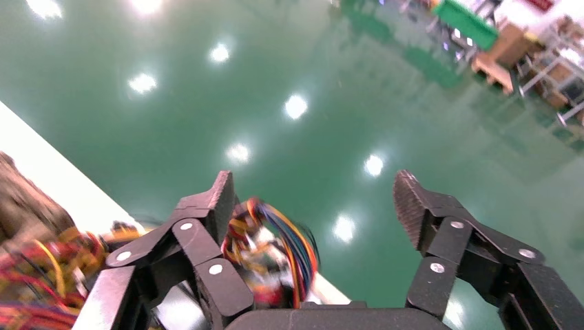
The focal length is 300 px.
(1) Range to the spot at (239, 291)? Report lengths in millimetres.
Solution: 76 millimetres
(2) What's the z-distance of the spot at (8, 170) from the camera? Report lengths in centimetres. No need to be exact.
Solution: 23 centimetres
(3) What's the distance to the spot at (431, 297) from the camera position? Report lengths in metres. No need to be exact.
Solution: 0.07 metres
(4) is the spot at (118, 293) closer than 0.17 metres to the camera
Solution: yes
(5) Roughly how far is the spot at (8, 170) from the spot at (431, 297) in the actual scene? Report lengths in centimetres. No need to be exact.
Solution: 31 centimetres
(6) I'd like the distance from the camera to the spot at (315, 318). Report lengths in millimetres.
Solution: 64 millimetres
